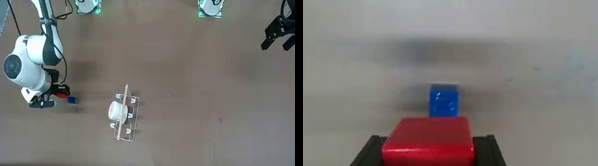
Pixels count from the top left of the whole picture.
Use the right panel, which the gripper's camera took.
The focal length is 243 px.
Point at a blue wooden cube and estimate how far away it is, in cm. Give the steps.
Location: (443, 101)
Edge pixels: (429, 100), (458, 100)
Span in pixels = 458 − 429 = 29 px
Real span ≈ 3.2 cm
Distance from the camera = focal length × real span / span in pixels = 243 × 3.2 / 29 = 26.8 cm
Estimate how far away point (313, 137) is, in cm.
30.3
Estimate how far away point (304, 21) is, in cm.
28.0
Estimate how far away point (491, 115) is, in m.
0.305
